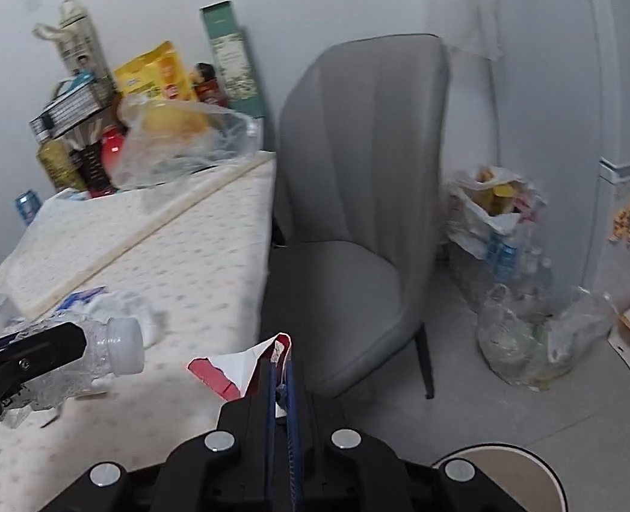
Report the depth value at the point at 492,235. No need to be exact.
Depth: 0.94 m.
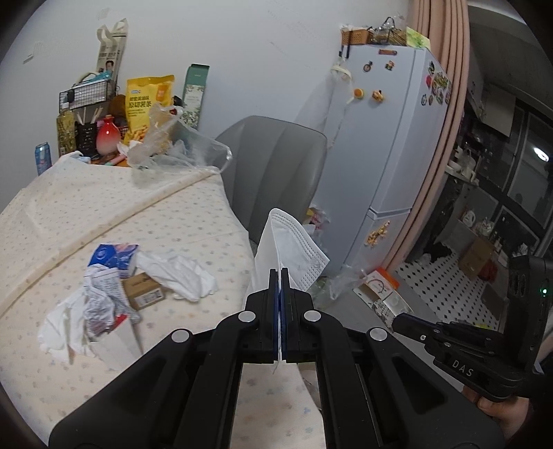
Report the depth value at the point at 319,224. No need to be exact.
Depth: 1.23 m.
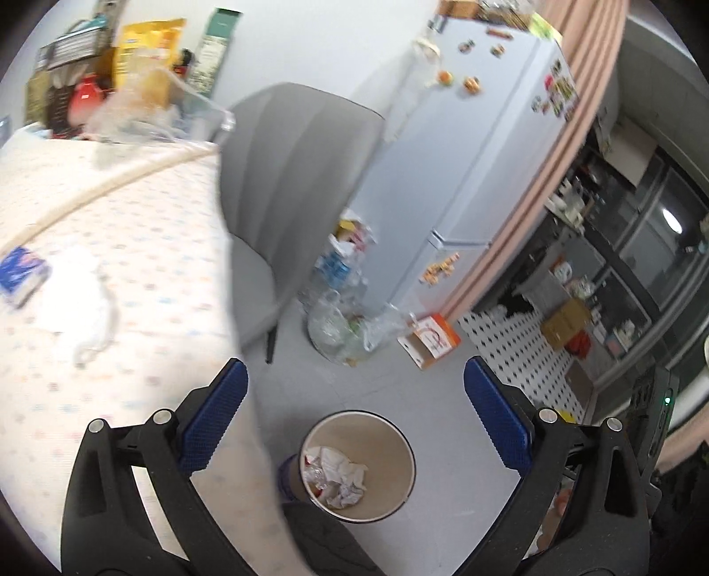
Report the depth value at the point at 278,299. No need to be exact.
Depth: 0.62 m.
